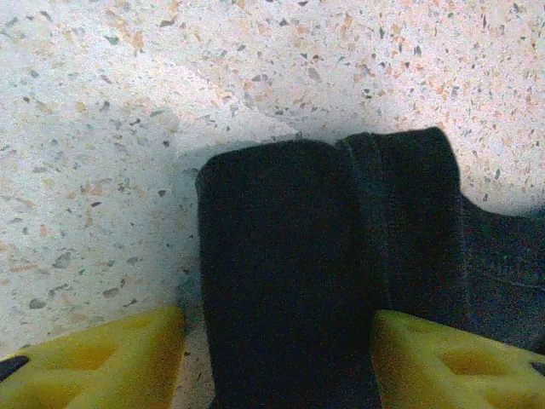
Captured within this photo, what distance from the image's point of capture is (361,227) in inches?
3.77

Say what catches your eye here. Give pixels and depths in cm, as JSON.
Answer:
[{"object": "t-shirt", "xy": [281, 256], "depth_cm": 8.8}]

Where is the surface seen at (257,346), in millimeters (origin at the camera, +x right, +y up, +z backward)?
(-4, -37, -86)

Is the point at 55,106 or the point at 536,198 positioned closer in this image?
the point at 55,106

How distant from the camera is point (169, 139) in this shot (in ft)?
0.280

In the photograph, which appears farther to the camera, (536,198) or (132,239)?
(536,198)

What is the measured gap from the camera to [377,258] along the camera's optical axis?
0.321ft

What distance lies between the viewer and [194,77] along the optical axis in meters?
0.086

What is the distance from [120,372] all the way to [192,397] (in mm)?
48

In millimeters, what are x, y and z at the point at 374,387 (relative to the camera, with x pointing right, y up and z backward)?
(31, -56, -101)

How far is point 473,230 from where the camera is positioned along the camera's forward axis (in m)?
0.131

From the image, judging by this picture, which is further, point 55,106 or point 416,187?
point 416,187

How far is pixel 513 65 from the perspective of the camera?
136 mm

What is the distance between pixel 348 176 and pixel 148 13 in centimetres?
6.6

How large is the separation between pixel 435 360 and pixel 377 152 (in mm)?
58

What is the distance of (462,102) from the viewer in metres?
0.127

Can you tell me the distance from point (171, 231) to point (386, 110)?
0.080 meters

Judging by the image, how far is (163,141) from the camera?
0.085 m
